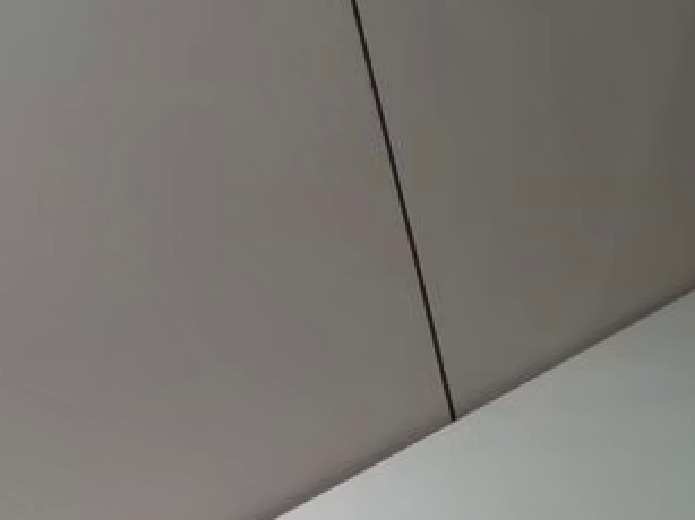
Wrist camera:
<question>depth from camera for the spot at pixel x=143, y=442
I need it in millimetres. No need to be exact. Write numbers in words.</question>
<answer>Five hundred thirty-three millimetres.</answer>
<question>I want to know how far the spot at pixel x=589, y=202 is from the camera. I need it in millimetres. No need to be exact. Write numbers in words.</question>
<answer>Seven hundred twenty millimetres.</answer>
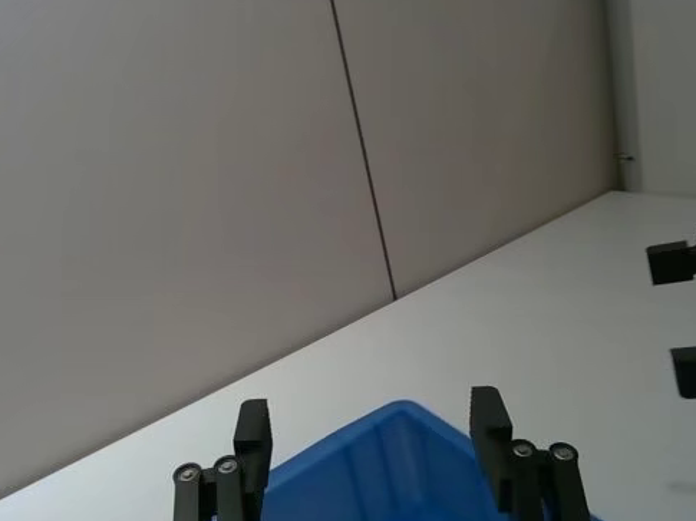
<question>depth from camera for the spot at pixel x=627, y=58
I need it in millimetres. No need to be exact. Write numbers in words.</question>
<answer>Seven hundred fifty-six millimetres.</answer>
<question>I want to know how far the spot at pixel x=266, y=386 is from the camera. I need it in millimetres. No need to be exact. Write numbers in words.</question>
<answer>Five hundred thirty-two millimetres.</answer>
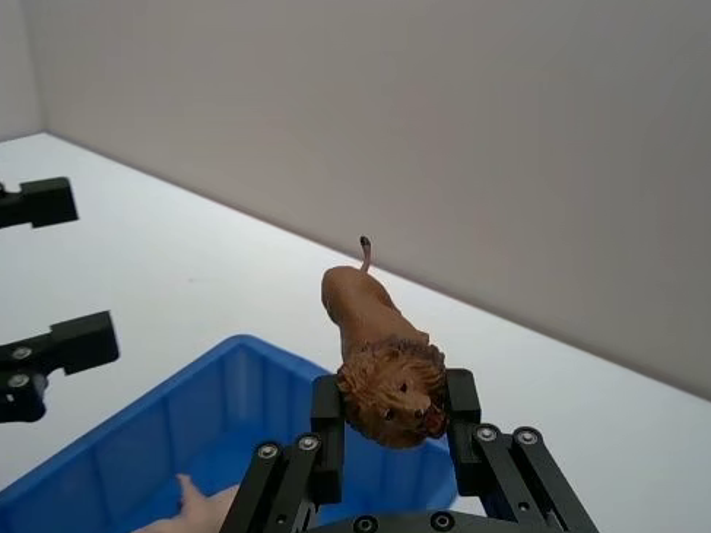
<question>depth from camera for the spot at pixel x=533, y=82
I need it in millimetres. No need to be exact. Write numbers in words.</question>
<answer>Four hundred fifty-five millimetres.</answer>
<question>I want to know how far the spot at pixel x=492, y=361 is from the camera. I need it in millimetres. No need to be exact. Write numbers in words.</question>
<answer>Four hundred ninety-seven millimetres.</answer>
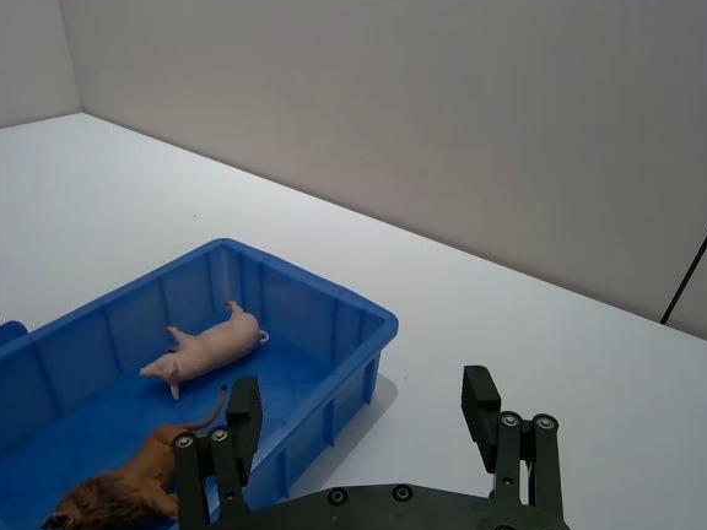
<question>depth from camera for the spot at pixel x=28, y=225
I need it in millimetres. No need to be exact. Write numbers in words.</question>
<answer>Five hundred forty-eight millimetres.</answer>
<question>I want to know how far the spot at pixel x=323, y=346 is from the camera. I need it in millimetres. No need to be exact. Write numbers in words.</question>
<answer>Three hundred eighty-seven millimetres.</answer>
